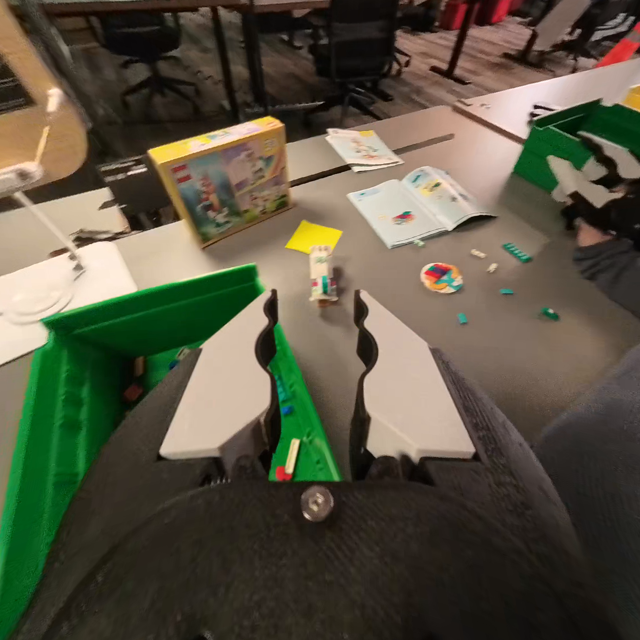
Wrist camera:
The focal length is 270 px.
Q: Let me know the depth of the point at (595, 11). Tell me briefly.
A: The point at (595, 11) sits about 2900 mm away.
Q: Let me know the depth of the point at (388, 416). Tell me briefly.
A: The point at (388, 416) sits about 71 mm away.
Q: Let me know the depth of the point at (516, 458). Tell me briefly.
A: The point at (516, 458) sits about 62 mm away.
